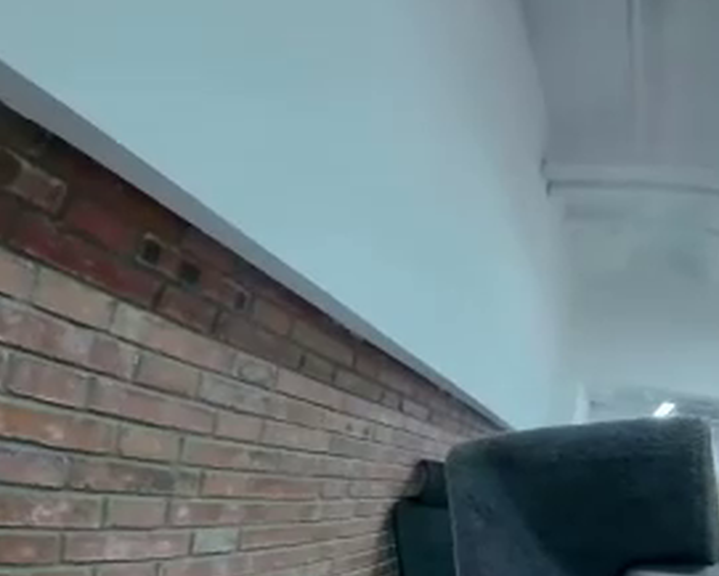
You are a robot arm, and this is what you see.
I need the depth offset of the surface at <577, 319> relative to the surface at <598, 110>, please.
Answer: Roughly 1.20 meters
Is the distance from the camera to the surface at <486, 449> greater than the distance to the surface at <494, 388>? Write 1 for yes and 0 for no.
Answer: 0
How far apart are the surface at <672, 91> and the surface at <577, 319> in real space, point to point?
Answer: Roughly 2.11 meters
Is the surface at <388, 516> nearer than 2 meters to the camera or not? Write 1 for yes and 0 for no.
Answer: 1
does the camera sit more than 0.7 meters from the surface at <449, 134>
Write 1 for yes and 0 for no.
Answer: 1
